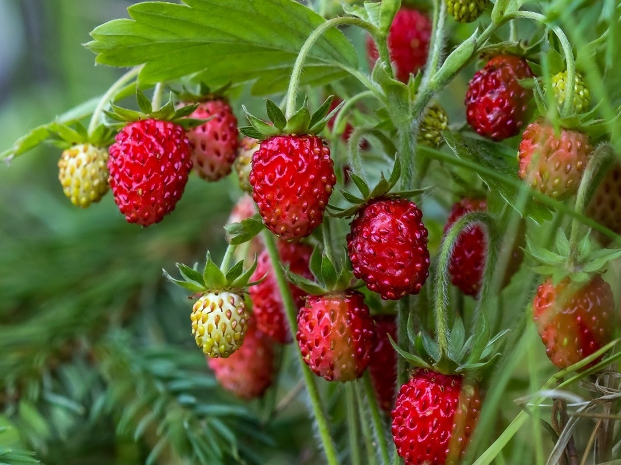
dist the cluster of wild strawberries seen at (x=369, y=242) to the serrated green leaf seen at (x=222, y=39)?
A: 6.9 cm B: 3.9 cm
B: 3.9 cm
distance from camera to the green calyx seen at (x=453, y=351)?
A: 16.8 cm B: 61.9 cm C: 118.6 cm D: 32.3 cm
A: 16.8 cm
